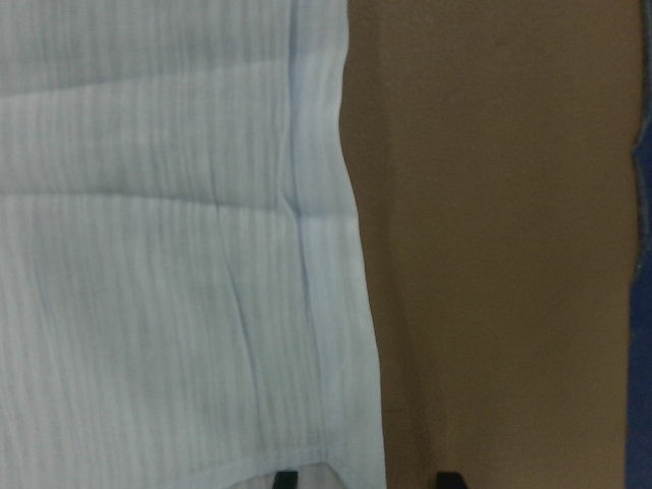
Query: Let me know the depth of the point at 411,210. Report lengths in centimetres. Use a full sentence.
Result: The point at 411,210 appears at a camera distance of 14.5 cm.
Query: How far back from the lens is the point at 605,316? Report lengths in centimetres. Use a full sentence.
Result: The camera depth at the point at 605,316 is 14.8 cm.
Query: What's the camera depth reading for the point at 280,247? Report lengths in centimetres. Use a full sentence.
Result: Relative to the camera, the point at 280,247 sits at a depth of 14.6 cm.
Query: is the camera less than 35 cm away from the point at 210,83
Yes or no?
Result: yes
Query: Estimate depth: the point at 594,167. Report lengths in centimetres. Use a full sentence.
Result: Seen from the camera, the point at 594,167 lies at a depth of 14.3 cm.
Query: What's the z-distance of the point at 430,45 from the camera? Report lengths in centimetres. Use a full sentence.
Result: The camera is separated from the point at 430,45 by 13.9 cm.
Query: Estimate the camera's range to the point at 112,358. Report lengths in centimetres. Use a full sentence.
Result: Relative to the camera, the point at 112,358 sits at a depth of 15.1 cm.
